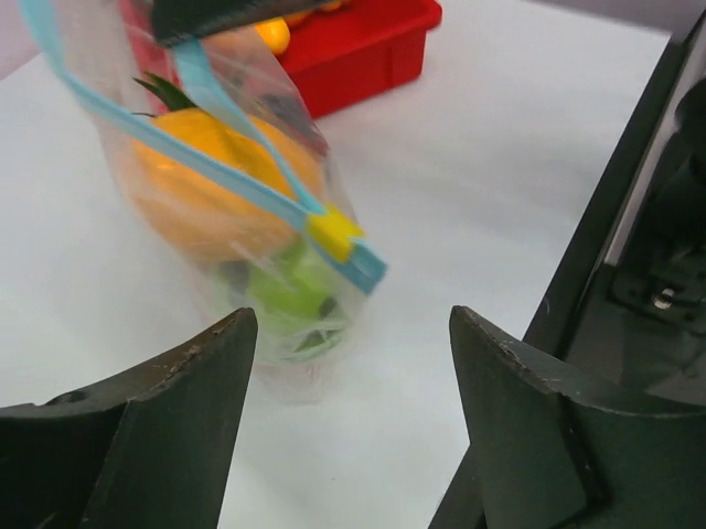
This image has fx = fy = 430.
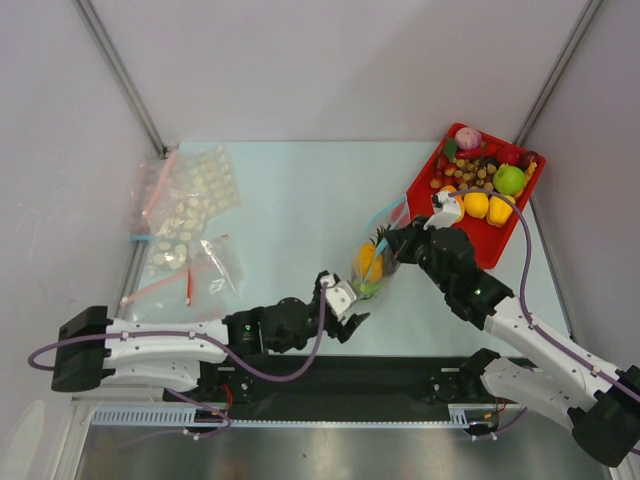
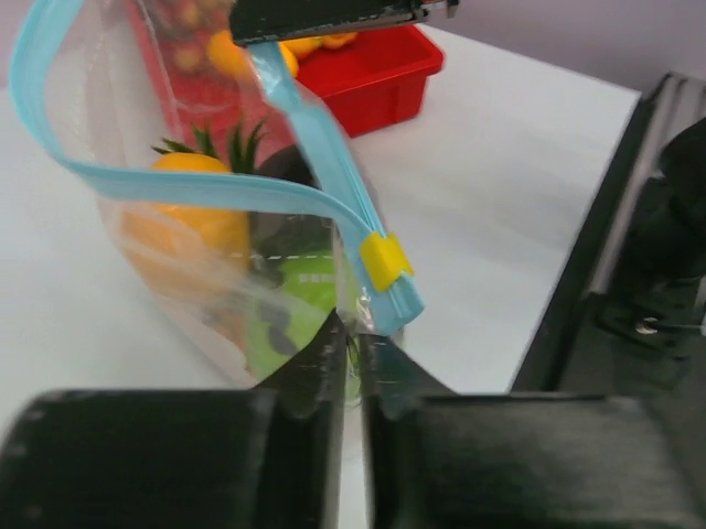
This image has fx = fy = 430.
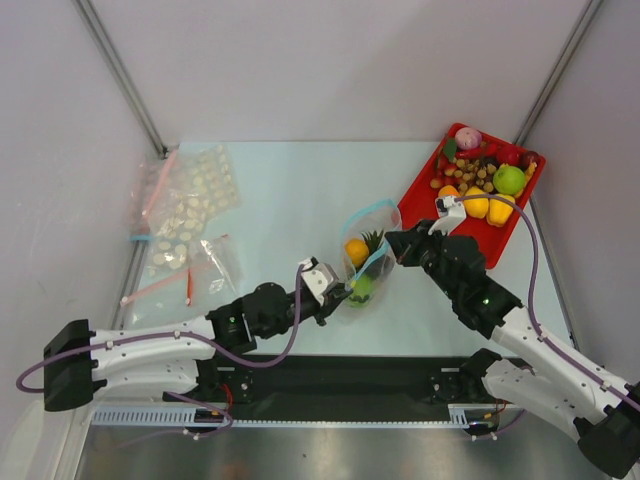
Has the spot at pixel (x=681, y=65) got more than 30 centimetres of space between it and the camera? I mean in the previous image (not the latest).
Yes.
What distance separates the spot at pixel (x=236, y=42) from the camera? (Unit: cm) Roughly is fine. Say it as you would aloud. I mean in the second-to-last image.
Nineteen centimetres.
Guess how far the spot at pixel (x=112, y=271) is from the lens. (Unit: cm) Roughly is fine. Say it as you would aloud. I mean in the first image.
Forty centimetres.
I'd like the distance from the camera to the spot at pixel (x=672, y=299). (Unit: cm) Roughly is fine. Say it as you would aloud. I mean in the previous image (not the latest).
Thirty-seven centimetres.
